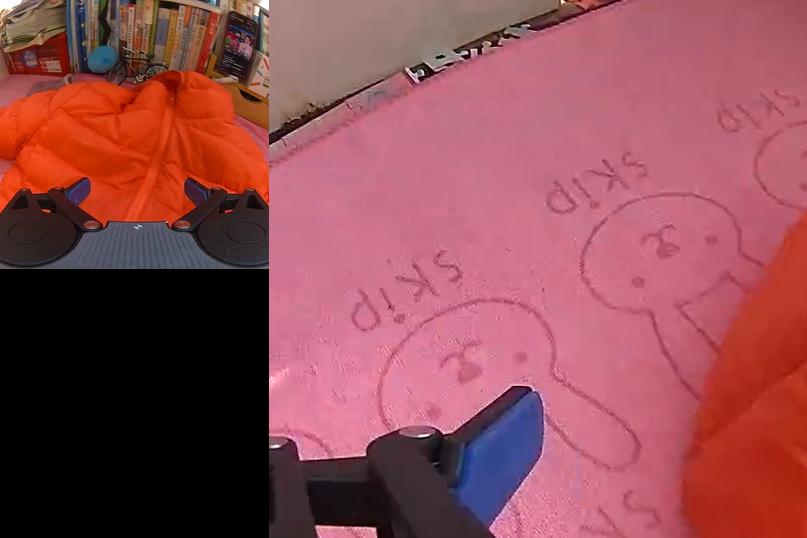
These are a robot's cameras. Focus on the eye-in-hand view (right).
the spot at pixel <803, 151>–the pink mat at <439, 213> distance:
183 mm.
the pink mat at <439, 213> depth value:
303 mm.
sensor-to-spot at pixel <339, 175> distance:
314 mm.
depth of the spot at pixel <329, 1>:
290 mm.
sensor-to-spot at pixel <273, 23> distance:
282 mm.
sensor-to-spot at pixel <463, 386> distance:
264 mm.
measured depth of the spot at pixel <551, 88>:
340 mm.
